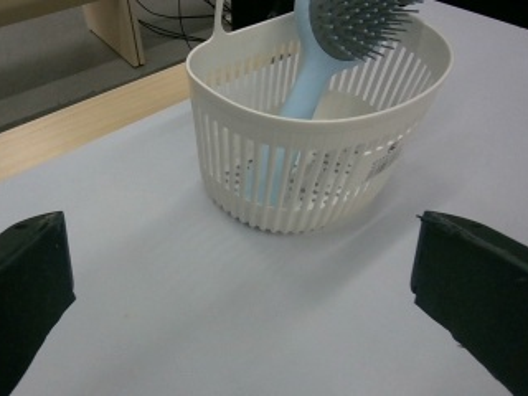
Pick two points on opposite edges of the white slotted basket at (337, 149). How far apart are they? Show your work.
Physical size ≈ 12.4 cm
Edge pixels: (194, 111), (412, 130)
Apparent size = sqrt((412 - 194)^2 + (130 - 111)^2) = 219 px
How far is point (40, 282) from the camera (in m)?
0.08
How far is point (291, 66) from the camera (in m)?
0.28
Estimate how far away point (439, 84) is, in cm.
18.7
